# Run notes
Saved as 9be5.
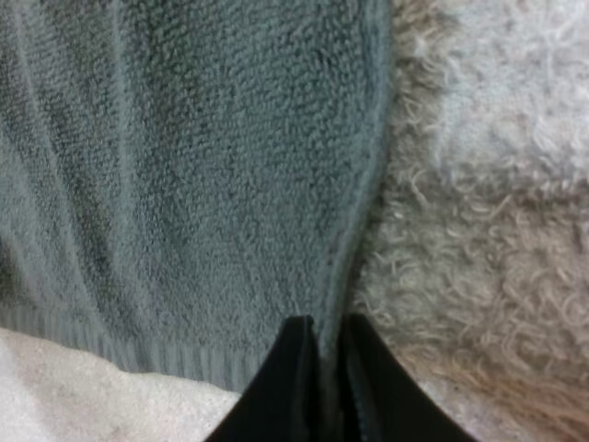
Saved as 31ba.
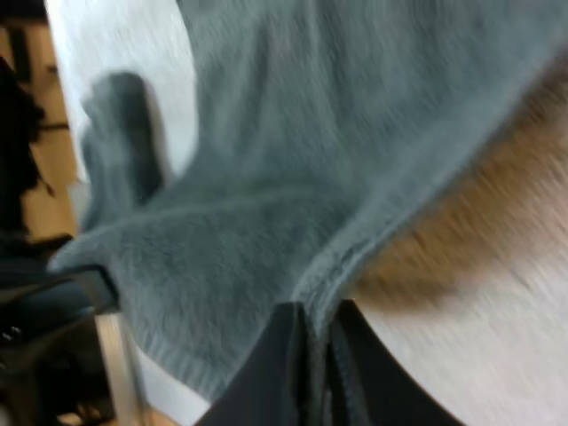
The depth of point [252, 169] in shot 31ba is 32.8 centimeters.
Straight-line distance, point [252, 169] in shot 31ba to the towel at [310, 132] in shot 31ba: 6.0 centimeters.
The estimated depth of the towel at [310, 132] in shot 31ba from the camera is 28.1 centimeters.
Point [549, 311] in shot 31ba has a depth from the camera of 20.4 centimeters.
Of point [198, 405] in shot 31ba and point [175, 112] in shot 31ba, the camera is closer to point [175, 112] in shot 31ba.
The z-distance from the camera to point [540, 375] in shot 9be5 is 11.0 centimeters.
